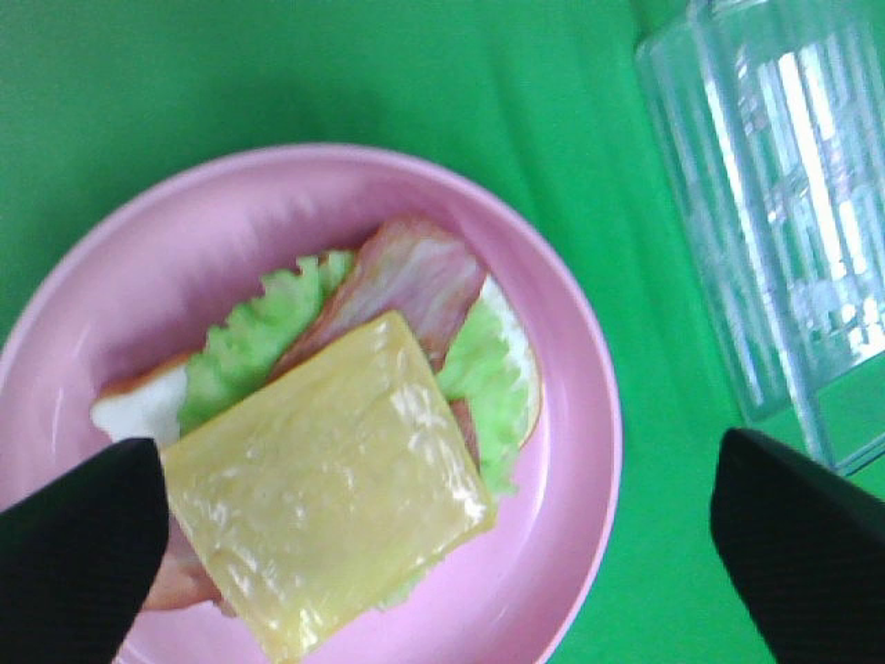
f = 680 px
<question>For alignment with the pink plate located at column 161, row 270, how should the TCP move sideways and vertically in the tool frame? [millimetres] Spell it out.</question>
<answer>Eighty-eight millimetres left, four millimetres up</answer>
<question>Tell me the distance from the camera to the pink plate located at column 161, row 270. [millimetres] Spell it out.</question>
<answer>Two hundred twenty millimetres</answer>
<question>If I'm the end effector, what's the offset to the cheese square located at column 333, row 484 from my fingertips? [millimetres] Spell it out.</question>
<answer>Thirty-three millimetres left, sixty-two millimetres down, eighty-six millimetres forward</answer>
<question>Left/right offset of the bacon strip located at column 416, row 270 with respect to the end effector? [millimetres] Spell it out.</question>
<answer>Six millimetres left</answer>
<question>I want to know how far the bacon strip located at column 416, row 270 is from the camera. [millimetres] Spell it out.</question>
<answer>Two hundred twenty-four millimetres</answer>
